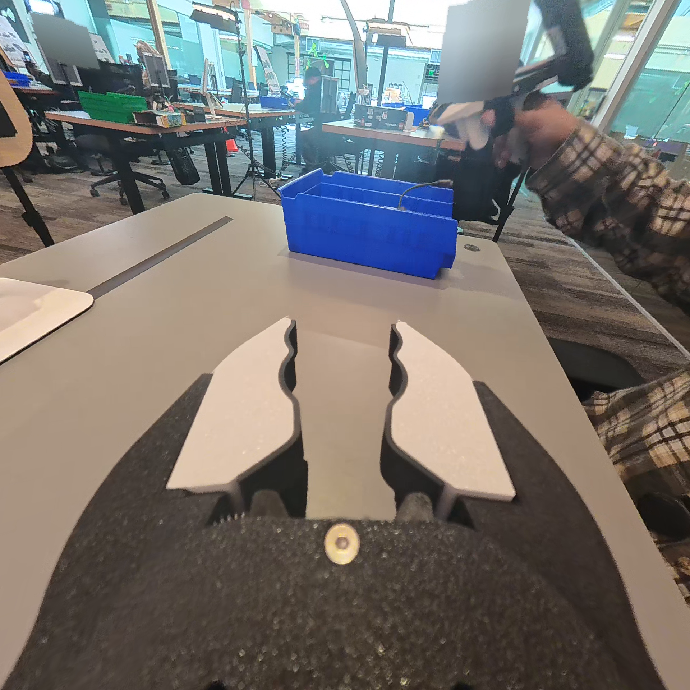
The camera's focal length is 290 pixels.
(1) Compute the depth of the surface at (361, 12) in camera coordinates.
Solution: 4.403 meters
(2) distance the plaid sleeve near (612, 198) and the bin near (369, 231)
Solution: 0.322 meters
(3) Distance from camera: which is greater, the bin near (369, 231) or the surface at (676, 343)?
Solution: the surface at (676, 343)
